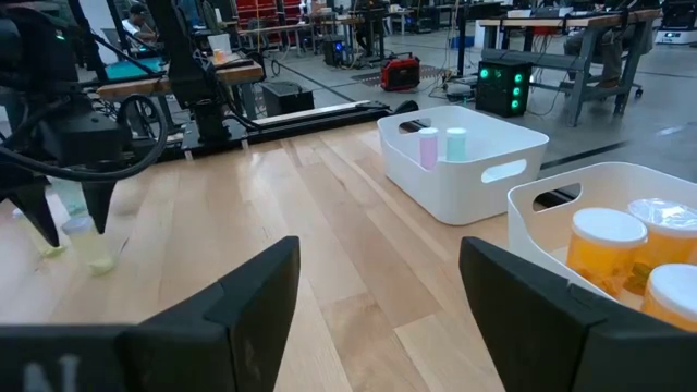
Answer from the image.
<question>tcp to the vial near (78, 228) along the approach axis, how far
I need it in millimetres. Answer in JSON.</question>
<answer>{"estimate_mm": 234}</answer>
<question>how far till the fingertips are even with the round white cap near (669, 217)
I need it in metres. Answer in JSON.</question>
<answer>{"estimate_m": 0.143}</answer>
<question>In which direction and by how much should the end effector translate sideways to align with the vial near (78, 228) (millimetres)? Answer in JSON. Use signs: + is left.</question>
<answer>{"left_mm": 291}</answer>
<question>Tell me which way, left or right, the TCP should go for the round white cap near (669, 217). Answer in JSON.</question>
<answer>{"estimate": "right"}</answer>
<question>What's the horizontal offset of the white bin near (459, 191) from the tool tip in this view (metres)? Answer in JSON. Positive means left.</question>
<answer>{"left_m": -0.106}</answer>
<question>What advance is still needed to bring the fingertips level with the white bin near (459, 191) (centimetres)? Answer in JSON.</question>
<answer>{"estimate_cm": 25.5}</answer>
